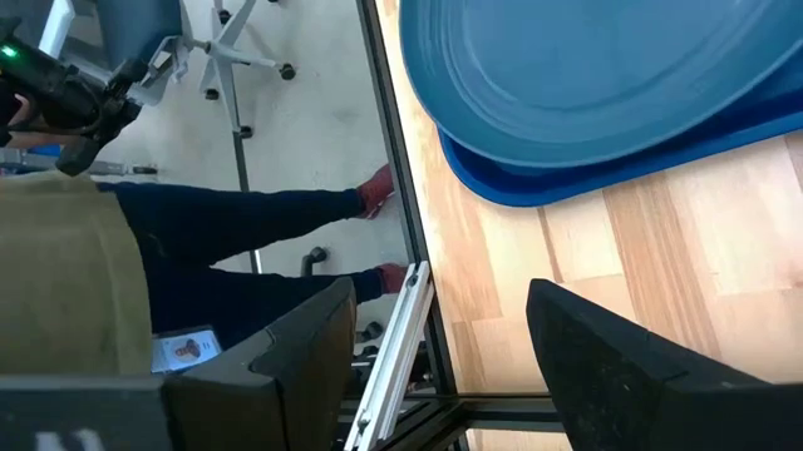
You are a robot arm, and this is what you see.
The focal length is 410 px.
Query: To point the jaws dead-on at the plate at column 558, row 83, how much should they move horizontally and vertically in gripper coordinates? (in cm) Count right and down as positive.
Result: (9.1, -5.2)
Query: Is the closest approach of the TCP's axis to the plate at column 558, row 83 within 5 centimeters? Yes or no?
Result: no
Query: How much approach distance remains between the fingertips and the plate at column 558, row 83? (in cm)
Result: 19.8
